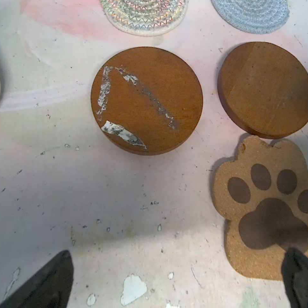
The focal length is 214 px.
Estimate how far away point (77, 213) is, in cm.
17.7
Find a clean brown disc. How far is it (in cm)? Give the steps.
Pixel: (266, 87)
Opposite edges: (236, 47), (294, 133)
Span in pixels = √((294 - 236)² + (133 - 47)²) = 104 px
Real span ≈ 10.9 cm
Distance = focal length · real span / span in pixels = 214 · 10.9 / 104 = 22.4 cm
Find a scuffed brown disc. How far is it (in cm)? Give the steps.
Pixel: (147, 98)
Opposite edges: (90, 101), (202, 101)
Span in pixels = 202 - 90 = 112 px
Real span ≈ 10.9 cm
Distance = focal length · real span / span in pixels = 214 · 10.9 / 112 = 20.8 cm
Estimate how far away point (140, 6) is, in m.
0.251
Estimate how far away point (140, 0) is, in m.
0.253
